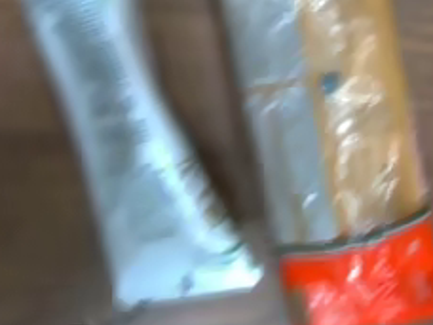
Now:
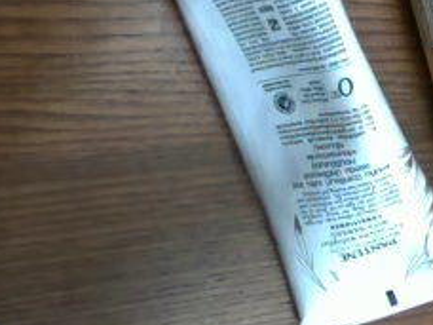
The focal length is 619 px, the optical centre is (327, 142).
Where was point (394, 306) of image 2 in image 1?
[187, 290]
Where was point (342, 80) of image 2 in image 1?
[129, 97]
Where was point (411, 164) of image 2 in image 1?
[186, 172]
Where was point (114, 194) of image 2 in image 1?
out of view
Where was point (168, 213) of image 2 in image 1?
[21, 182]
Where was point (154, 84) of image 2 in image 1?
[23, 82]
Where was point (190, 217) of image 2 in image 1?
[39, 189]
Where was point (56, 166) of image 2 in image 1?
out of view
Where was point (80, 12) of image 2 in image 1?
out of view
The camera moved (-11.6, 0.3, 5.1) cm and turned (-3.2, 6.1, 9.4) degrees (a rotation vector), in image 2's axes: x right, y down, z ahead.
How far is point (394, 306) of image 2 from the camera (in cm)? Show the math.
Match in image 1: (187, 290)
Lens distortion: small
With the camera's turn undone = (187, 290) rotated by (3.2, -6.1, -9.4) degrees = (142, 284)
Disparity in x = 142 − 394 = -252 px
Pixels from centre = 142 − 327 = -185 px
Depth = (focal length × move right − pixels from centre × move ahead) ÷ disparity = (619 × (-11.6) − (-185) × 5.1) ÷ (-252) = (-7180.4 − (-943.5)) ÷ (-252) = -6236.9 ÷ (-252) = 24.7 cm
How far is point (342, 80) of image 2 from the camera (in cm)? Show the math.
Match in image 1: (129, 97)
Lens distortion: small
With the camera's turn undone = (129, 97) rotated by (3.2, -6.1, -9.4) degrees = (45, 100)
Disparity in x = 45 − 342 = -297 px
Pixels from centre = 45 − 327 = -282 px
Depth = (focal length × move right − pixels from centre × move ahead) ÷ disparity = (619 × (-11.6) − (-282) × 5.1) ÷ (-297) = (-7180.4 − (-1438.2)) ÷ (-297) = -5742.2 ÷ (-297) = 19.3 cm
